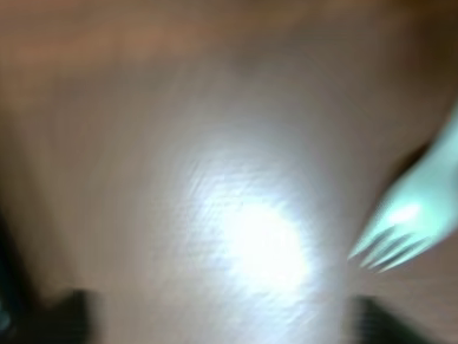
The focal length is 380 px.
Side offset from my fingertips to the white fork in cm? Round it. Reply in plain English. Answer: 8 cm to the right to line up with the white fork.
How much does the wrist need to advance for the fingertips to be even with the white fork in cm? Round it. Reply in plain English. Answer: Something like 7 cm.
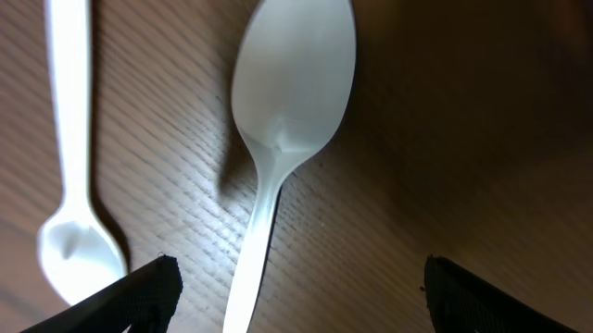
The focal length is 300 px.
How much does the wrist need to advance for the fingertips to be even with the white spoon at column 297, row 54 in cm? Round it. Reply in plain English. Answer: Something like 3 cm.
